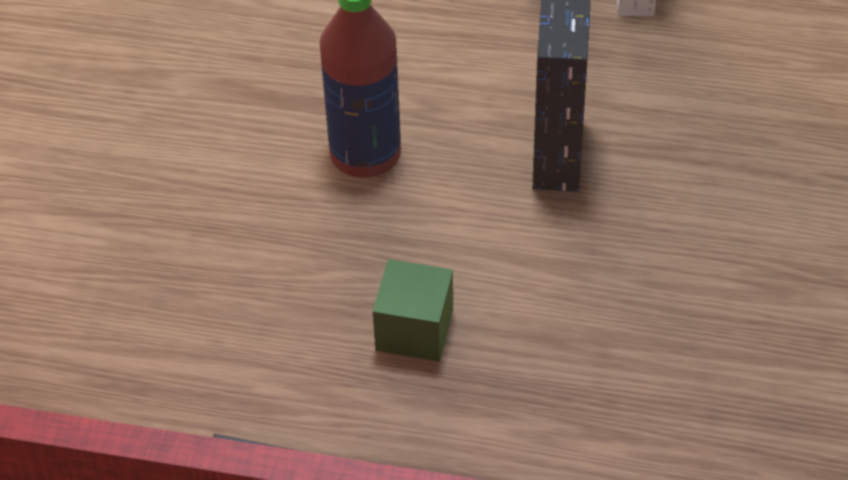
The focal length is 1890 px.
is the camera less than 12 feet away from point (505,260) yes
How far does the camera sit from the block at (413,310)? 5 feet
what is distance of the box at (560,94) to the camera 5 feet
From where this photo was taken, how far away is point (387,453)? 5 feet
